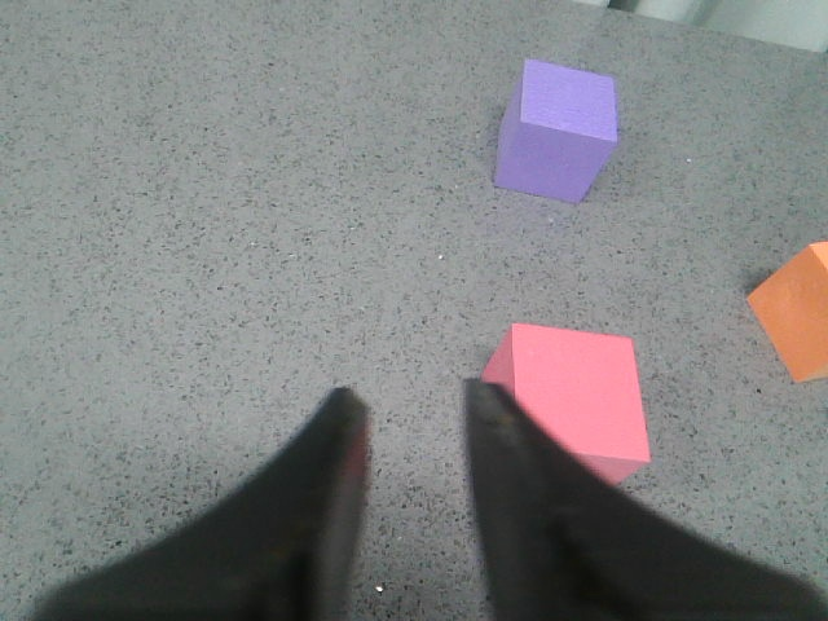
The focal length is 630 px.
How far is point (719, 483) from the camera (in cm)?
34.0
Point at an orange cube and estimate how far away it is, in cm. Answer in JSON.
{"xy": [789, 303], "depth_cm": 37.9}
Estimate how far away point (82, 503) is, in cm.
28.5
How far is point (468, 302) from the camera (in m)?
0.38
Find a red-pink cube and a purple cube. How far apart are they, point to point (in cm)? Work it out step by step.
Red-pink cube: pixel (573, 381), depth ≈ 29.0 cm
Purple cube: pixel (559, 130), depth ≈ 38.2 cm
Gap in the image plane ≈ 13.7 cm
Depth gap = 38.2 - 29.0 = 9.2 cm
Straight-line distance = √(gap in the image plane² + depth gap²) = √(13.7² + 9.2²) = 16.5 cm
